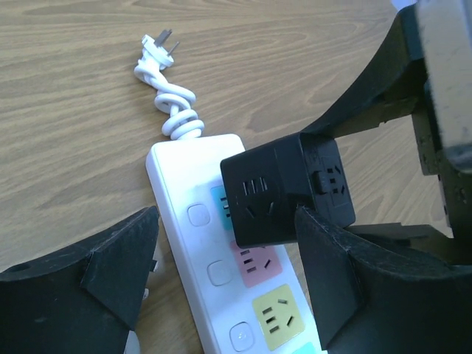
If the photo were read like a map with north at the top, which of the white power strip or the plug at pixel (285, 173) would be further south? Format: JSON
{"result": "the white power strip"}
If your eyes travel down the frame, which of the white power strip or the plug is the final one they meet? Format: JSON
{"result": "the white power strip"}
